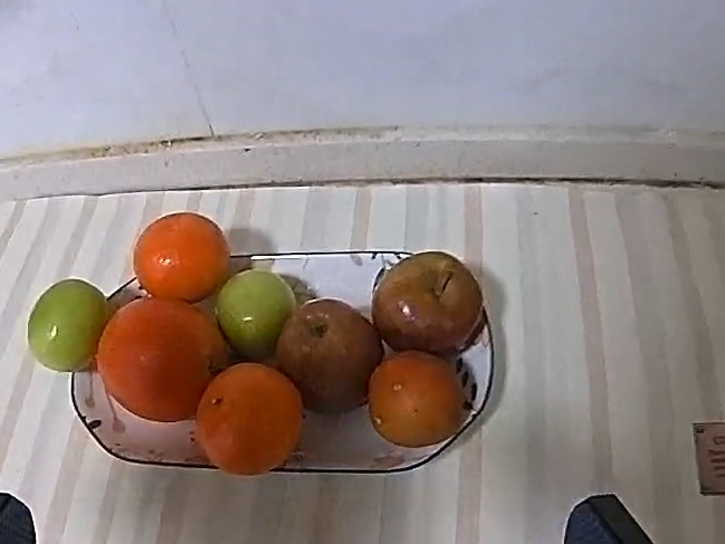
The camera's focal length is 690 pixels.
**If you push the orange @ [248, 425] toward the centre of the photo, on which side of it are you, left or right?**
Left

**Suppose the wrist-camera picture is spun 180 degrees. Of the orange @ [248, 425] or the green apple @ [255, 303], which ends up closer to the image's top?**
The orange

